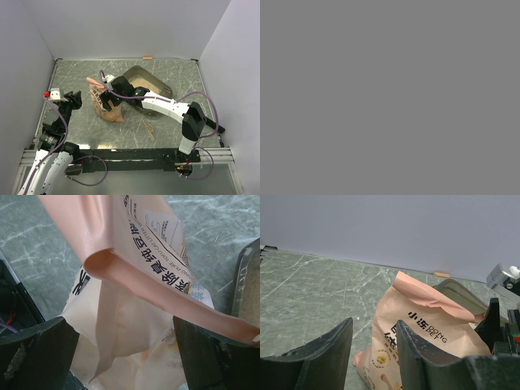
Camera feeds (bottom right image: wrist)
how far till the fingertips are even with the bag at [430, 327]
2.1 inches

which way to nudge the arm for the bag at [430, 327], left or right
right

